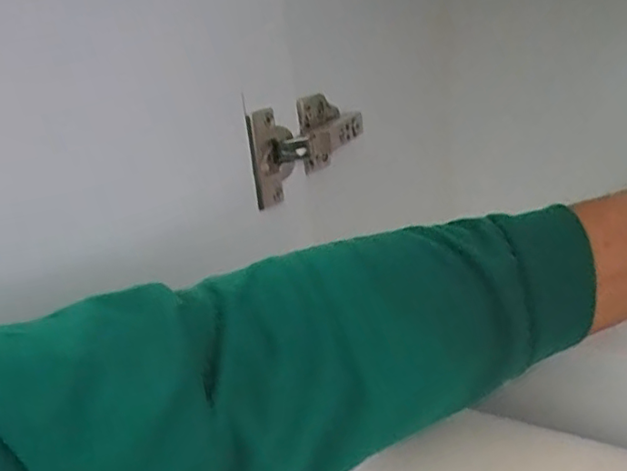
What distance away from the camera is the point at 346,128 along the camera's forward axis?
0.47 meters

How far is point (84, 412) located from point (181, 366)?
45 mm

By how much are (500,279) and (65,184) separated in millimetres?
300

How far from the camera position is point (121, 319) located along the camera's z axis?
25.7cm

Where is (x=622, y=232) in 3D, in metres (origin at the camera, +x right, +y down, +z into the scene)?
(0.149, -0.002, 0.307)

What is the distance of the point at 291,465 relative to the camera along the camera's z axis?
278 mm

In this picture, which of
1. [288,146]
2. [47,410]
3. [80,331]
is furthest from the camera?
[288,146]

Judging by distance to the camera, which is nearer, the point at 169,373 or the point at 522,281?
the point at 169,373

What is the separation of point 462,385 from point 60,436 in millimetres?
174

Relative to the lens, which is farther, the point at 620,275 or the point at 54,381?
the point at 620,275

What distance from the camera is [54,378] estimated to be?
0.709ft

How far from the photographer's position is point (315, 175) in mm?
506

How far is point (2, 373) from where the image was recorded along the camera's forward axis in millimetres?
206

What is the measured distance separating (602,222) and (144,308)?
0.22 metres

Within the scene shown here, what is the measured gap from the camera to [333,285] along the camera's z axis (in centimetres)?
29.6

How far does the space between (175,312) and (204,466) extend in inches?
2.47

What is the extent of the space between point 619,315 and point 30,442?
271mm

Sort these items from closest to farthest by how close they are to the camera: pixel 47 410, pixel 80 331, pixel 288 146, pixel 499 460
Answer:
pixel 47 410 → pixel 80 331 → pixel 499 460 → pixel 288 146

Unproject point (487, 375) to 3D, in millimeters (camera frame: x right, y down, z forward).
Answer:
(81, 65, 297)

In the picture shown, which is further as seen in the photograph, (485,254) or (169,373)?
(485,254)

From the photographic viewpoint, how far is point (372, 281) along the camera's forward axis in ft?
0.96

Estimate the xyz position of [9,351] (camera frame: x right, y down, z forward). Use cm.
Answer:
(-10.4, 3.9, 21.8)

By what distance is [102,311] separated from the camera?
26.0 centimetres
